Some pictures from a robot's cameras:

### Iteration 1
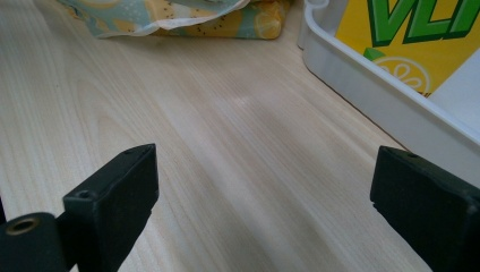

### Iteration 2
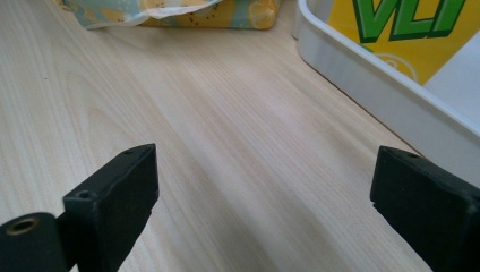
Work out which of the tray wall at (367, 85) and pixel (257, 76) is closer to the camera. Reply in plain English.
Of the tray wall at (367, 85) and pixel (257, 76), the shallower in depth is the tray wall at (367, 85).
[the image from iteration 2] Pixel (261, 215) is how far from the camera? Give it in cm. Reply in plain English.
The depth of pixel (261, 215) is 13.0 cm.
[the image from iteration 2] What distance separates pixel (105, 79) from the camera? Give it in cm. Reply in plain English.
The distance between the lens and pixel (105, 79) is 17.8 cm.
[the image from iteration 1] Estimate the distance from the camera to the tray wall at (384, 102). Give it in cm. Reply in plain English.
The distance from the camera to the tray wall at (384, 102) is 14.2 cm.
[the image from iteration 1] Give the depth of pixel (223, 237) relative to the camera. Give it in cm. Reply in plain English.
Pixel (223, 237) sits 12.9 cm from the camera.
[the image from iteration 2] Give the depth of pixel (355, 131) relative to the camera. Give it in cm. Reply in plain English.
Pixel (355, 131) appears at a camera distance of 15.0 cm.
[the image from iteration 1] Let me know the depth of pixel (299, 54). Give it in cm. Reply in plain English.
The depth of pixel (299, 54) is 18.9 cm.
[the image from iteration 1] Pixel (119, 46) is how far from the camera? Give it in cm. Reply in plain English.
The z-distance from the camera to pixel (119, 46) is 20.3 cm.
